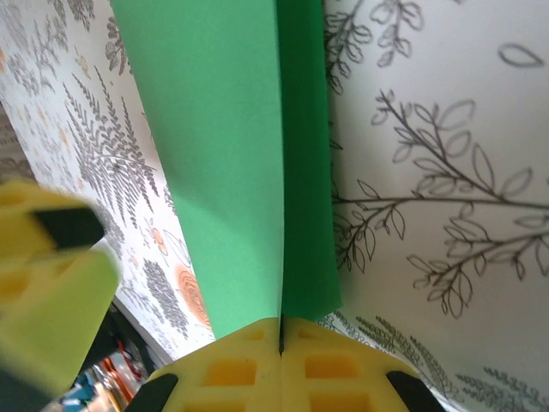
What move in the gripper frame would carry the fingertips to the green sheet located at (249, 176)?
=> left 0.009 m; up 0.040 m; forward 0.017 m
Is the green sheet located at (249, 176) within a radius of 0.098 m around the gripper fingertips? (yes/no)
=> yes
